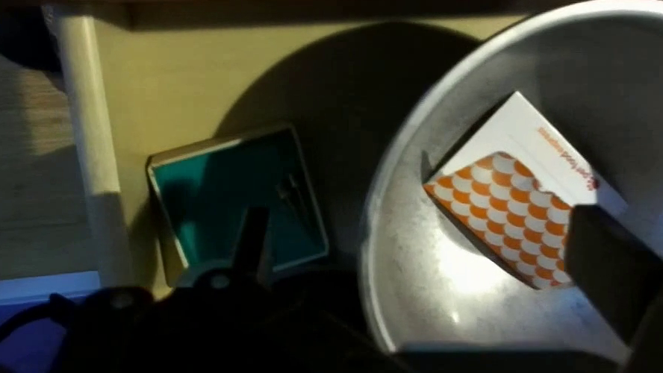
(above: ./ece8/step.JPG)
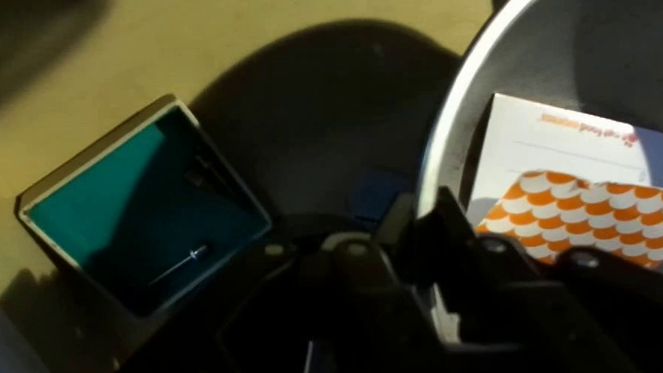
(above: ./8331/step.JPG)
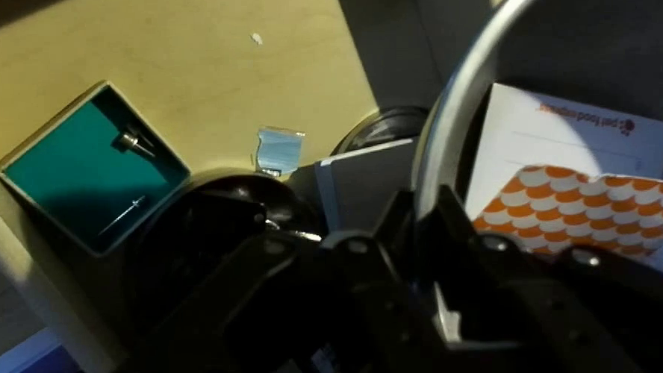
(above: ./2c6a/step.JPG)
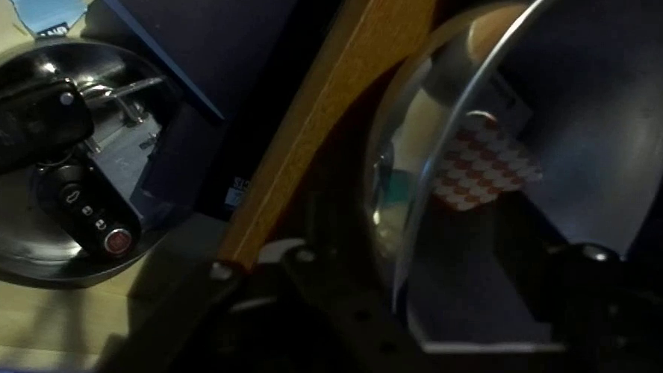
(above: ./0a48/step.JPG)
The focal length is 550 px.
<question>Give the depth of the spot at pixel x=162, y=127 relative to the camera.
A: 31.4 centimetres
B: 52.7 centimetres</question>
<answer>A</answer>
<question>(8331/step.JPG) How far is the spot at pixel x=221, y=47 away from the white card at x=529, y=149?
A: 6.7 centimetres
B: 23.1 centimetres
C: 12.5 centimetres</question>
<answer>C</answer>
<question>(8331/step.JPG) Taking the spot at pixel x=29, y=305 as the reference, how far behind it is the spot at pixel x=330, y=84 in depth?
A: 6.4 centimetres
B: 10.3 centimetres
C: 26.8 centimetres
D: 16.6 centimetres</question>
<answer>A</answer>
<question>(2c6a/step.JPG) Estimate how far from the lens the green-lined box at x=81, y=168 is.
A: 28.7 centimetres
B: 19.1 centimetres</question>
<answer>A</answer>
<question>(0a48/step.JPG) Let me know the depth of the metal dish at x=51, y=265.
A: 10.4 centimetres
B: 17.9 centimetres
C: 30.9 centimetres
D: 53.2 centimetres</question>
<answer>C</answer>
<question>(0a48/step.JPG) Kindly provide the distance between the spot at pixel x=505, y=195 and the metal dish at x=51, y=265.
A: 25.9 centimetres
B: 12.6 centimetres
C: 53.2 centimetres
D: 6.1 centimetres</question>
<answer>A</answer>
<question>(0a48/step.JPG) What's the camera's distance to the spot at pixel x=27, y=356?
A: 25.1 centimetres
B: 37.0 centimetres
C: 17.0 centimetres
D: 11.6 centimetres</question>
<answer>A</answer>
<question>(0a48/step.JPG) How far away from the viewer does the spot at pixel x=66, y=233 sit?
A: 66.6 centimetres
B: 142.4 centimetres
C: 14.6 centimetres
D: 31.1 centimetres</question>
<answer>D</answer>
